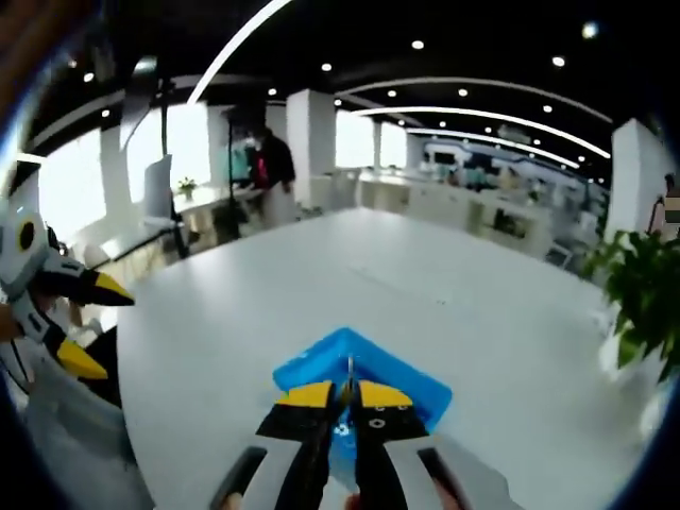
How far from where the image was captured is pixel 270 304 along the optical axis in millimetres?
431

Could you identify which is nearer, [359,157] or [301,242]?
[301,242]

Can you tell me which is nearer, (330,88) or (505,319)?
(505,319)

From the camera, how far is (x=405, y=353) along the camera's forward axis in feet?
1.054

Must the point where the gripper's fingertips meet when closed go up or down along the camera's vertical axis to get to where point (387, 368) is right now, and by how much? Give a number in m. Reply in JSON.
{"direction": "down", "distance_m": 0.059}

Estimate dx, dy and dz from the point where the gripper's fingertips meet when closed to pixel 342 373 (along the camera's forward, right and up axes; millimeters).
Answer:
(161, -4, -78)

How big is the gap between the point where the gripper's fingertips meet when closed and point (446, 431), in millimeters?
194

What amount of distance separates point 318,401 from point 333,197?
207.2cm

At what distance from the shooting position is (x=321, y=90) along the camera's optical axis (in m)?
2.699

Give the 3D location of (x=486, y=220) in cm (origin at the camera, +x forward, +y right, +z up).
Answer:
(294.2, 224.1, 79.6)

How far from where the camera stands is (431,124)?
3975 millimetres

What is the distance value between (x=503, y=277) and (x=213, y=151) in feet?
12.088

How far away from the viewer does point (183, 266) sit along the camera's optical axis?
0.582 m

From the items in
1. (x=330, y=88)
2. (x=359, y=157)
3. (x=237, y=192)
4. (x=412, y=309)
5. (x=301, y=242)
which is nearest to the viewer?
(x=412, y=309)

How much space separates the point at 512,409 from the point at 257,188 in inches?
87.31

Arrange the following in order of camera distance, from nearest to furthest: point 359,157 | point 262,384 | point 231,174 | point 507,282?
1. point 262,384
2. point 507,282
3. point 231,174
4. point 359,157

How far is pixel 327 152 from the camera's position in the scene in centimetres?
335.6

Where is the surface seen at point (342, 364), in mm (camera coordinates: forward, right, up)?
(300, 0, -133)

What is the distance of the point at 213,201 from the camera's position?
5.182ft

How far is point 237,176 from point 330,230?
106.0 cm

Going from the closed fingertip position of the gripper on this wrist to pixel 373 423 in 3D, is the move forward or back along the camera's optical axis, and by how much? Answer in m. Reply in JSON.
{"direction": "back", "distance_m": 0.060}

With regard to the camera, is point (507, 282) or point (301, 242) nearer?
point (507, 282)

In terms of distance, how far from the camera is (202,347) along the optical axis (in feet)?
1.033

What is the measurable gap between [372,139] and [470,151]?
217.0 centimetres

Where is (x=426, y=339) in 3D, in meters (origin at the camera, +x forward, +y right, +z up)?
(0.345, 0.140, -0.113)

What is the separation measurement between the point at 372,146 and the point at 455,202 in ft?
10.215

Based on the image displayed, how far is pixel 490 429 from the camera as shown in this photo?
0.185 meters
